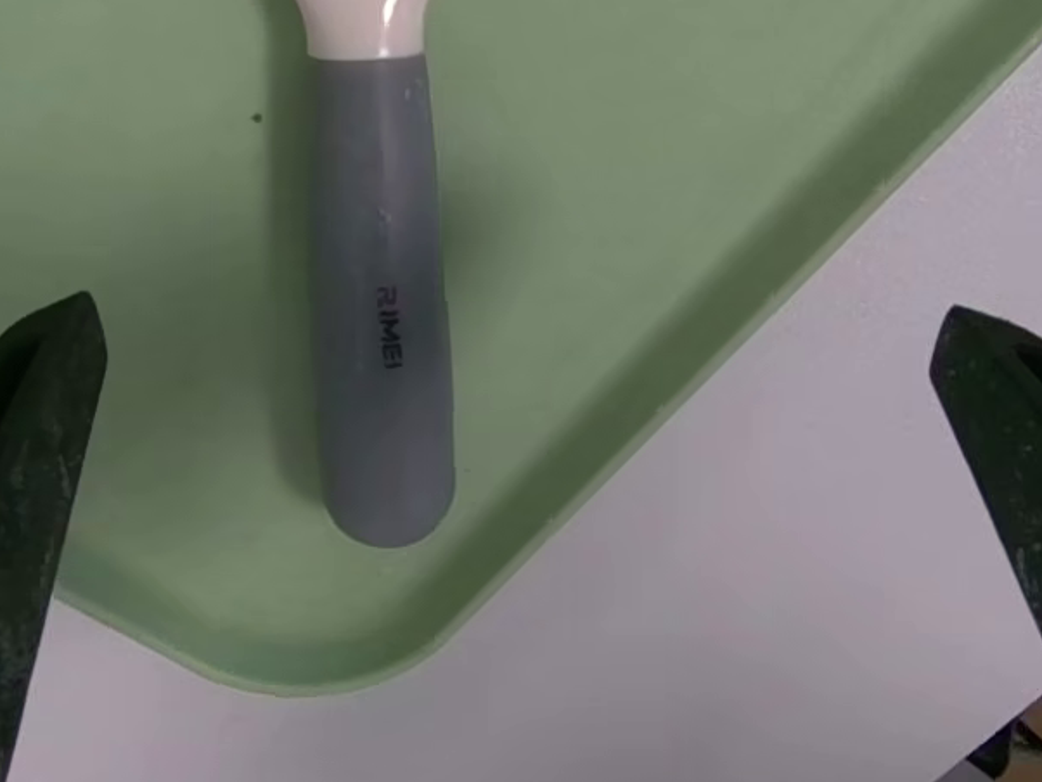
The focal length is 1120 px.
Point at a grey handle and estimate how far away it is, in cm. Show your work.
Location: (376, 194)
Opposite edges: (314, 306), (443, 298)
Size in pixels = √((443 - 314)² + (306 - 298)²) = 129 px
Physical size ≈ 2.0 cm
Distance = focal length · physical size / size in pixels = 1120 · 2.0 / 129 = 17.4 cm
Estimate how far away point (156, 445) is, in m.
0.198
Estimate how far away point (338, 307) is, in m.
0.172
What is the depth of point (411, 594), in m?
0.219
